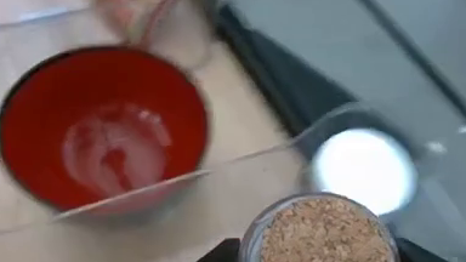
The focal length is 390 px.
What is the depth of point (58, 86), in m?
0.232
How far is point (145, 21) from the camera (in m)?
0.305
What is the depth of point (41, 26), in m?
0.325
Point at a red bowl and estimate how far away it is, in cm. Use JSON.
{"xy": [104, 115], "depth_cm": 25.2}
